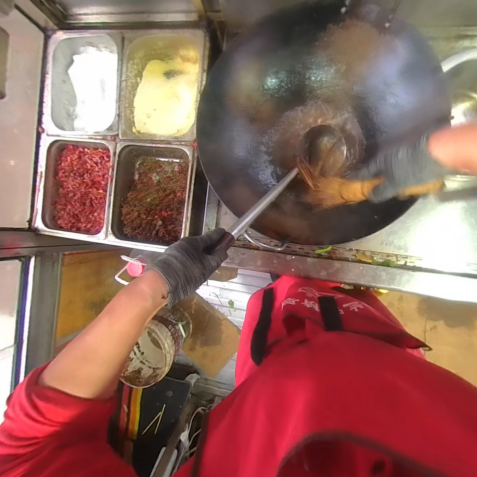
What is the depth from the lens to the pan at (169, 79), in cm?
72.2
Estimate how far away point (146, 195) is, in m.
0.689
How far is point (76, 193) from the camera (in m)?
0.729
